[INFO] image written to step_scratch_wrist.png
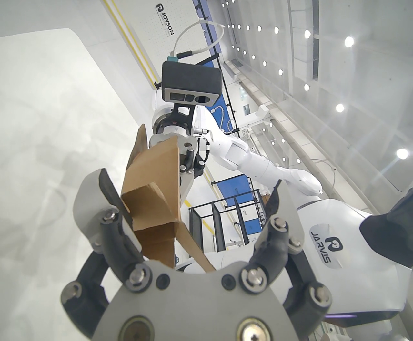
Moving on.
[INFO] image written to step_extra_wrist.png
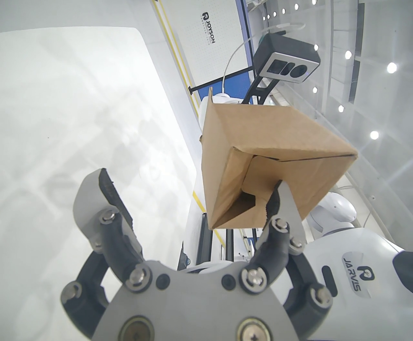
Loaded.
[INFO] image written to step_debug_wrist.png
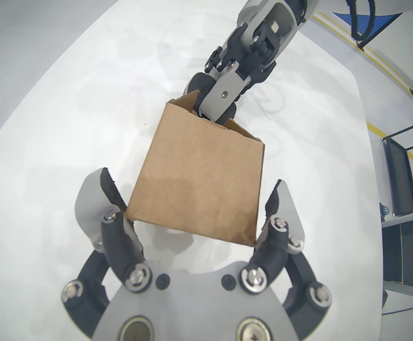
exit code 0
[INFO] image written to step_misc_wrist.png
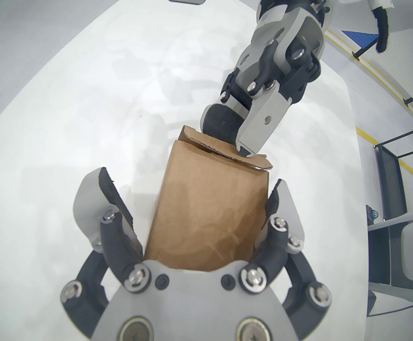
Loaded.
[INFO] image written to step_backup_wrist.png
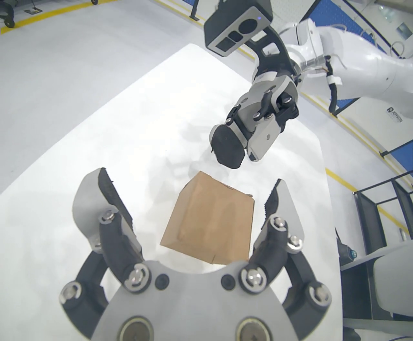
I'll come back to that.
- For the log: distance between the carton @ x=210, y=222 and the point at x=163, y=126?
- 0.2 m.
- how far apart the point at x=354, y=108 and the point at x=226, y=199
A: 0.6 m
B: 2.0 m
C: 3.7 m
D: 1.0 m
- C
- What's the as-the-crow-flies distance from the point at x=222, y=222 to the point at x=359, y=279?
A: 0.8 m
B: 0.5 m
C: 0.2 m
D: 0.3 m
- A
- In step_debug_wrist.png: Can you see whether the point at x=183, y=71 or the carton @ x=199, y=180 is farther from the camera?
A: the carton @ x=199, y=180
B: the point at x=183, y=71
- B
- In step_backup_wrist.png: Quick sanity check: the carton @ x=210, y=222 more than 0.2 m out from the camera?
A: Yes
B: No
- B
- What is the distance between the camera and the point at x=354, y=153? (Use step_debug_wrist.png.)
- 0.3 m.
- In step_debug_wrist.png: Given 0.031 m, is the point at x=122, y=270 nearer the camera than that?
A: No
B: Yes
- A
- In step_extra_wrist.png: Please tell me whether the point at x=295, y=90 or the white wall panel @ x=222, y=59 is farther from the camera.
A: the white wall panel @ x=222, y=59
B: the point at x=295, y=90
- B
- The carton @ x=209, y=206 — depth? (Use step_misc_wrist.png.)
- 0.1 m.
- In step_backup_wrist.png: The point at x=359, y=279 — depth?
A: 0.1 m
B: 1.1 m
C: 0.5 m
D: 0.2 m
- C
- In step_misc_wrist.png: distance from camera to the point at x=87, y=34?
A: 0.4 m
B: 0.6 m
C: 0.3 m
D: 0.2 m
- D
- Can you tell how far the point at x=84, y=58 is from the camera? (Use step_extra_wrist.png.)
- 0.3 m.
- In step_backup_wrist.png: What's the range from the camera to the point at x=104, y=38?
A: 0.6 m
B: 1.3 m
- B
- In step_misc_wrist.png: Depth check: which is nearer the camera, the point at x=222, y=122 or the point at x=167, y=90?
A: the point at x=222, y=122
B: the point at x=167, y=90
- A
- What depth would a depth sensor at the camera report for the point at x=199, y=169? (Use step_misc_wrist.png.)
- 0.1 m.
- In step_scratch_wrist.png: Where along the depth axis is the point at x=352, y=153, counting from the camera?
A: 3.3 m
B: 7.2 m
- A
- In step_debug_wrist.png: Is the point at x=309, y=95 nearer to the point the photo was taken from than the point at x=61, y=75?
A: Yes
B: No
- B
